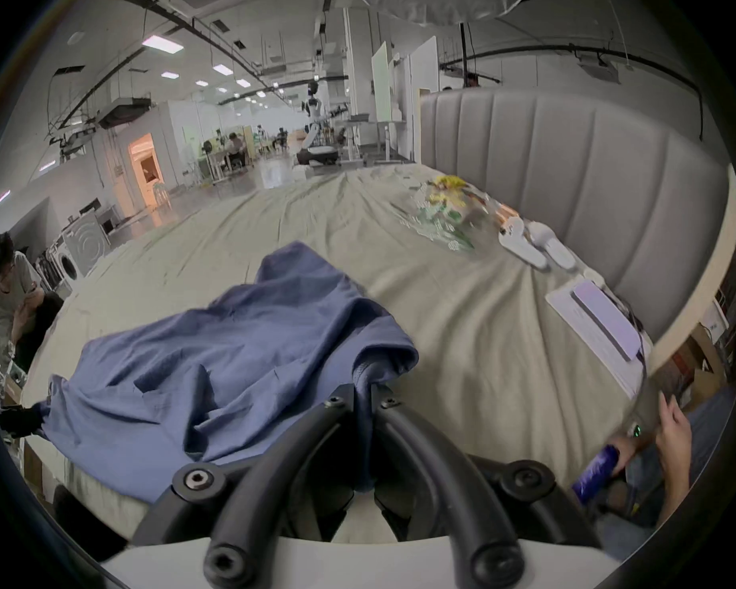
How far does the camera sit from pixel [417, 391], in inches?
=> 8.1 in.
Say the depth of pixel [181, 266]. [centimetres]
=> It's roughly 41.7 cm from the lens.
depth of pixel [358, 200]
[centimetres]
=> 57.2 cm or so.
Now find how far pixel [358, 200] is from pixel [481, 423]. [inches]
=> Approximately 22.1 in.
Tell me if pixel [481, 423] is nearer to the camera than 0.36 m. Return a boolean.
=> True
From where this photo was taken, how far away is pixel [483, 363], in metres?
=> It's 0.217 m away.
